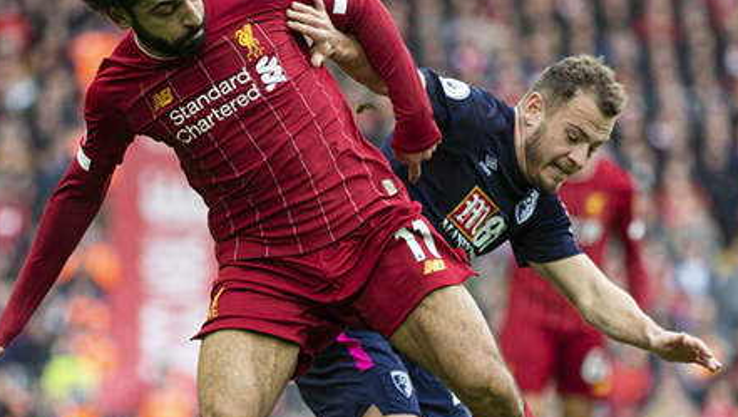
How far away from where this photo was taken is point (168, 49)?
392 inches

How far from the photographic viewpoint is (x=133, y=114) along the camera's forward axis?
1025 centimetres

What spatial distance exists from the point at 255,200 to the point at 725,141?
31611mm

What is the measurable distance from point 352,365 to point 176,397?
81.1 ft

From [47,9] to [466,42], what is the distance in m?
5.92

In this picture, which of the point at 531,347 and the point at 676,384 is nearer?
the point at 531,347

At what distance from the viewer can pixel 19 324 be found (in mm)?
11075

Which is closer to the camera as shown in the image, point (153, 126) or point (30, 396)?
point (153, 126)

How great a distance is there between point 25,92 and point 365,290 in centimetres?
3122

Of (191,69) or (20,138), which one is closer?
(191,69)

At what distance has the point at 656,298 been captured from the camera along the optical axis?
3640 cm

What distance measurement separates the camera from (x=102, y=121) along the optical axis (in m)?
10.4

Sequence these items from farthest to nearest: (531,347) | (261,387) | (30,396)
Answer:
1. (30,396)
2. (531,347)
3. (261,387)

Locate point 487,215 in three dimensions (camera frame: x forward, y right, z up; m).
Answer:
(11.47, 0.44, -0.02)

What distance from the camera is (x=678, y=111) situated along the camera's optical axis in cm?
4227

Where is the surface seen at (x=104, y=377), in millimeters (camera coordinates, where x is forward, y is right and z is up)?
(36468, -3115, -1991)

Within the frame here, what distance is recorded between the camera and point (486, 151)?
11.4 meters

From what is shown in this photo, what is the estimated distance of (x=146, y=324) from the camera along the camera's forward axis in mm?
38098

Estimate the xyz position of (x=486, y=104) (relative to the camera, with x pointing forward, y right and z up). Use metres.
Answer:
(11.52, 0.44, 0.39)

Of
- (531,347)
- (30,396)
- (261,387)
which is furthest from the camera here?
(30,396)

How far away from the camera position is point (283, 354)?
10.3 m

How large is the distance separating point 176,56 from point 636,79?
33724mm

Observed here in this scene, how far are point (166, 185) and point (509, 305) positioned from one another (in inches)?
812
